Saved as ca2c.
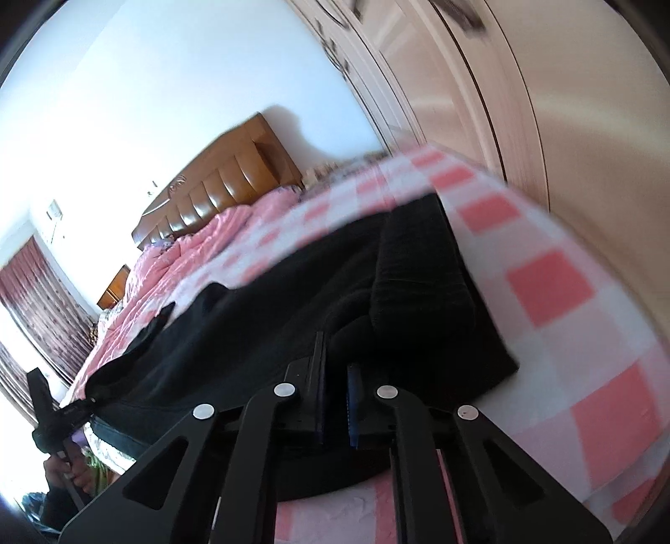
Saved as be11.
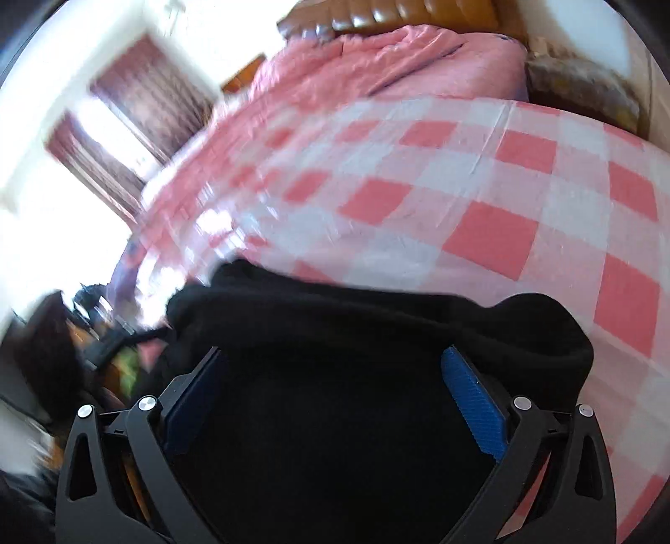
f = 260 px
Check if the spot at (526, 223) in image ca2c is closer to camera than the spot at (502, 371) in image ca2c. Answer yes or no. No
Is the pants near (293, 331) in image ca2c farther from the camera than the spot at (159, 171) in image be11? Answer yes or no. No
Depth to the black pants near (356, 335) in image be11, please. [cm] ~11.8 centimetres
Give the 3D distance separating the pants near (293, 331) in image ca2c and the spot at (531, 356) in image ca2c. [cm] ~19.0 centimetres
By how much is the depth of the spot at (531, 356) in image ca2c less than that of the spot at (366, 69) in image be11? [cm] 52.5 centimetres
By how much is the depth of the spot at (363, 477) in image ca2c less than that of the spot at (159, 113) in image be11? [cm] 248.3 centimetres
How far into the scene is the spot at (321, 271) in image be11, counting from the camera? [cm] ~20.6 centimetres
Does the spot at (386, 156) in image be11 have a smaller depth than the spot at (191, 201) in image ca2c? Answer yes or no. Yes
